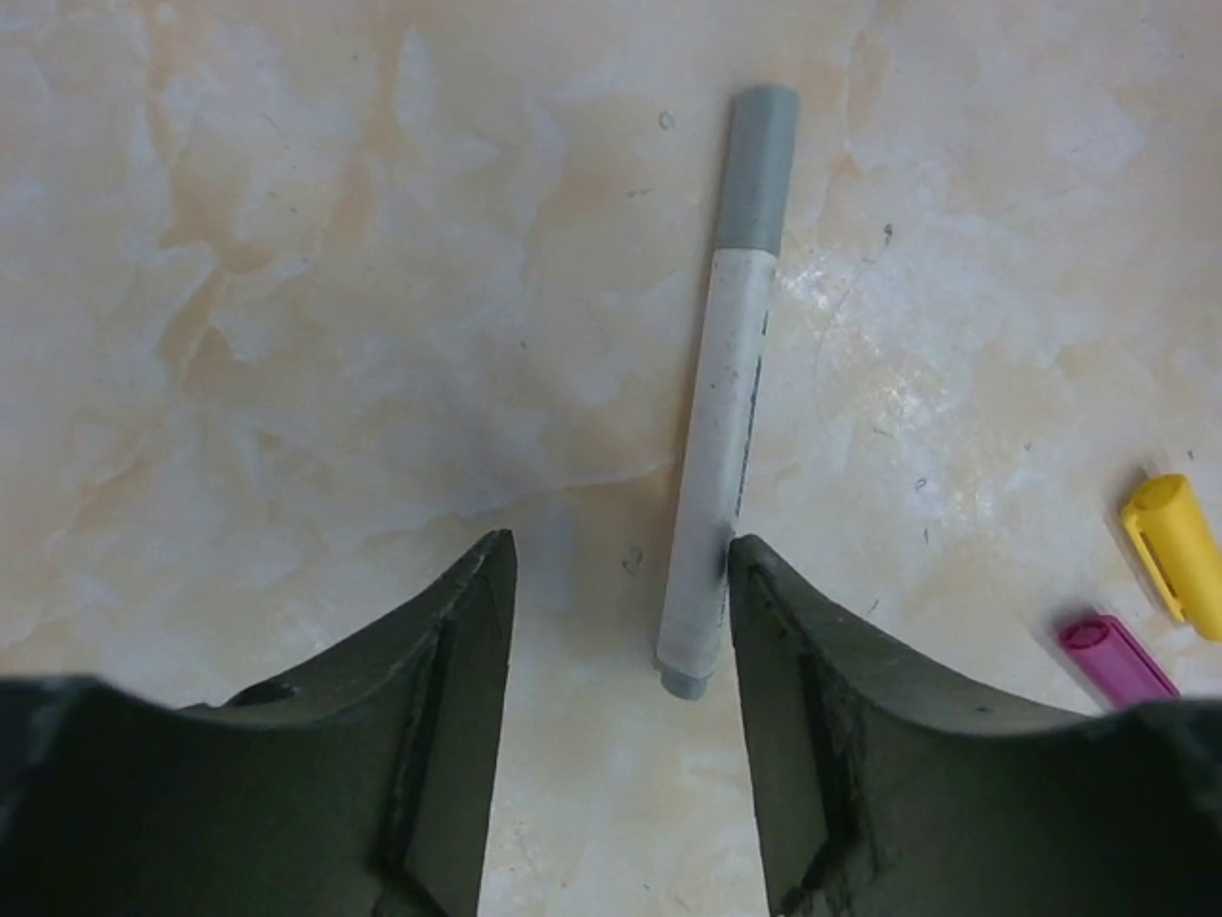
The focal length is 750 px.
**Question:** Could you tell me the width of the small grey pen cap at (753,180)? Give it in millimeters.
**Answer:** 12mm

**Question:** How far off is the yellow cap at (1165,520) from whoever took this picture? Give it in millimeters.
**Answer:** 163mm

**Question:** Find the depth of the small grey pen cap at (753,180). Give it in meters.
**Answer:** 0.145m

